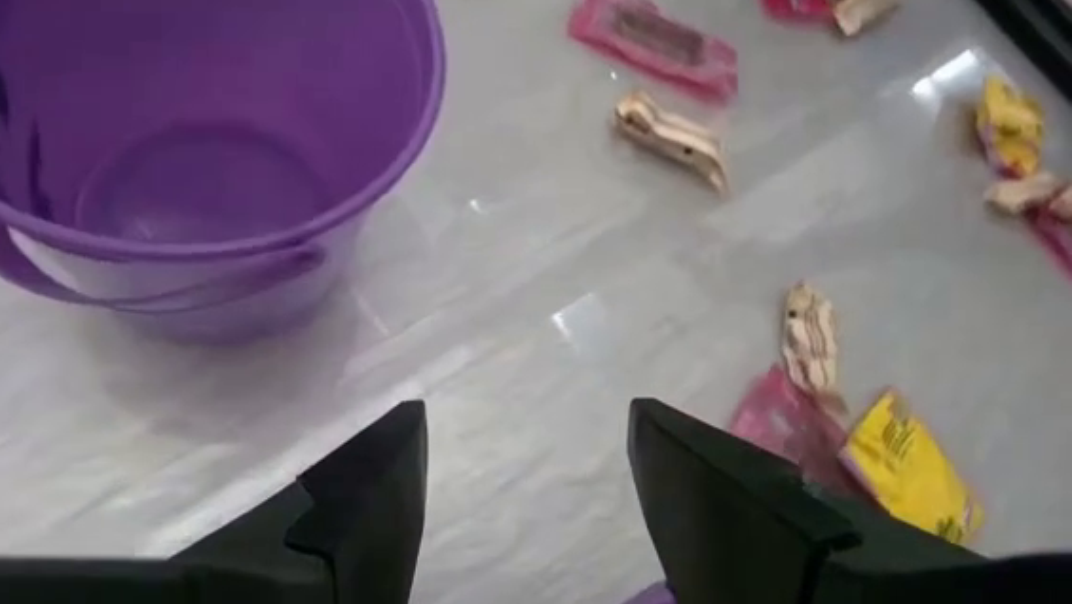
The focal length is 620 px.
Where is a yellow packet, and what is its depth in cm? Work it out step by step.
Location: (892, 456)
Opposite edges: (861, 418), (970, 535)
Size in the image = √((970 − 861)² + (535 − 418)²) = 160 px
True size ≈ 7.8 cm
Distance from the camera = focal length × true size / size in the image = 620 × 7.8 / 160 = 30.2 cm
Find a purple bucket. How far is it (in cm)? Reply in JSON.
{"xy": [154, 133], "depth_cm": 26.2}
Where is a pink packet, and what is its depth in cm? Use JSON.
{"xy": [619, 21], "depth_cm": 37.6}
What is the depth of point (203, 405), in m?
0.24
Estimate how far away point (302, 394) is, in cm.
25.1
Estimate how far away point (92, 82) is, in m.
0.23
